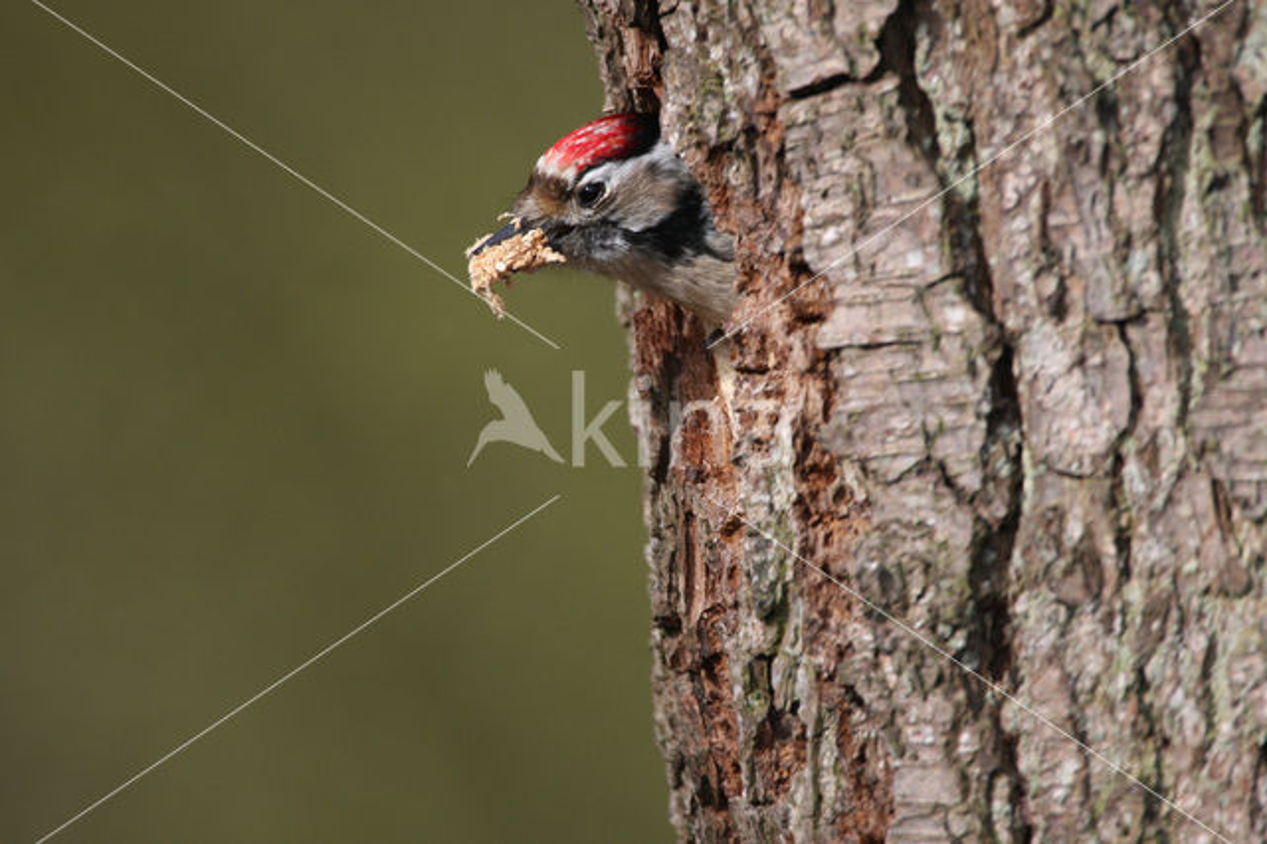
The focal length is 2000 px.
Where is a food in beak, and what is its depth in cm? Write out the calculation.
Location: (507, 260)
Edge pixels: (472, 286), (543, 232)
Apparent size = √((543 - 472)² + (286 - 232)²) = 89 px
Real size ≈ 1.4 cm
Depth = focal length × real size / apparent size = 2000 × 1.4 / 89 = 31.5 cm
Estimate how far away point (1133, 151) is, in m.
0.224
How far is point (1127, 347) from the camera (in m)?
0.226
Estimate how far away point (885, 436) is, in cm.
23.9
